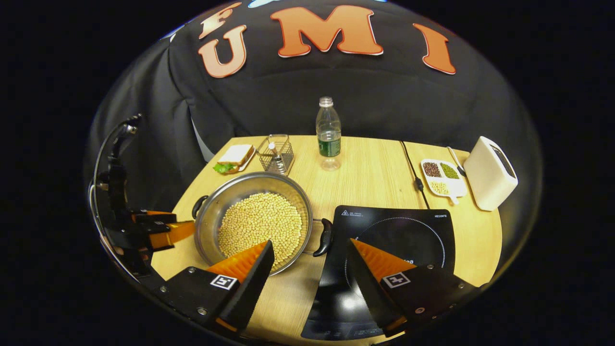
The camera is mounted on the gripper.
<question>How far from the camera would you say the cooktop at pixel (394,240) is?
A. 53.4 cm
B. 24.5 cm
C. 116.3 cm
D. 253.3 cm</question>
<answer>B</answer>
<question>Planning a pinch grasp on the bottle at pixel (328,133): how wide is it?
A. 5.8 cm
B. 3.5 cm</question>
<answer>A</answer>
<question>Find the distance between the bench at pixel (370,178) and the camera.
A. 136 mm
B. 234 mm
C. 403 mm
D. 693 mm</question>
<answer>C</answer>
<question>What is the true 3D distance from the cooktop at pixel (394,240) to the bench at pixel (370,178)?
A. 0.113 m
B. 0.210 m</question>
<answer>B</answer>
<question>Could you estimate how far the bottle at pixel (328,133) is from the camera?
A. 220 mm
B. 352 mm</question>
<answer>B</answer>
